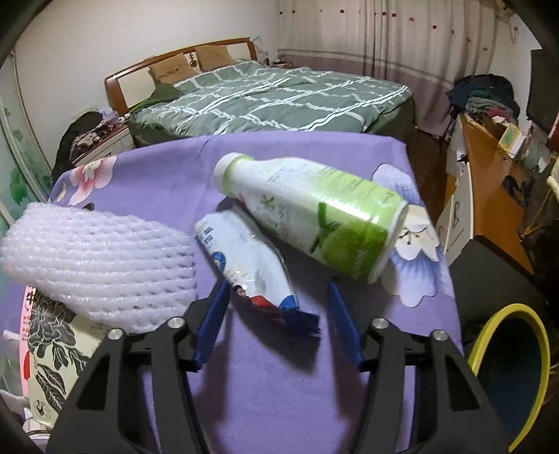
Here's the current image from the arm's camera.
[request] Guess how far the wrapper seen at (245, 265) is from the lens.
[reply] approximately 12.4cm
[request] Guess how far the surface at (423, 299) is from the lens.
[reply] approximately 11.6cm
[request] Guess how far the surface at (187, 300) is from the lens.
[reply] approximately 12.2cm
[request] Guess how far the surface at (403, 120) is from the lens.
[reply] approximately 116.1cm
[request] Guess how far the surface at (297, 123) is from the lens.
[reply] approximately 66.9cm
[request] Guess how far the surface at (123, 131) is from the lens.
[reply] approximately 133.2cm
